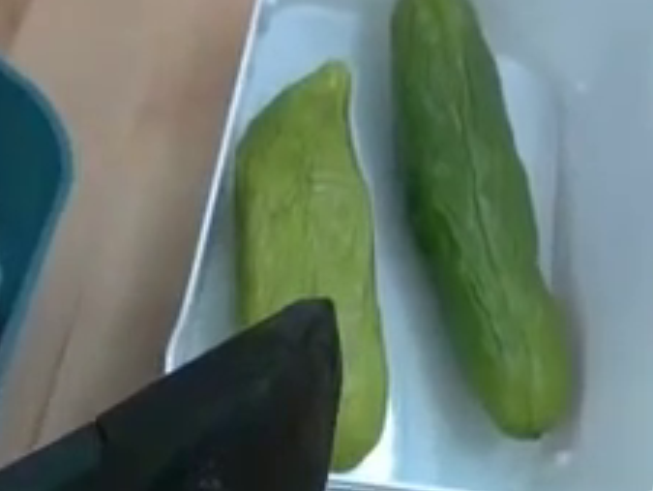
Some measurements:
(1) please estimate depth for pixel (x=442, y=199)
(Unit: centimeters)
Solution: 31.2
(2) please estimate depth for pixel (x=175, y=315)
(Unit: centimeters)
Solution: 31.7
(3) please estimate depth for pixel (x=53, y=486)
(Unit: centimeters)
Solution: 7.1
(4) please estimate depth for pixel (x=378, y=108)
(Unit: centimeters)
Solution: 35.4
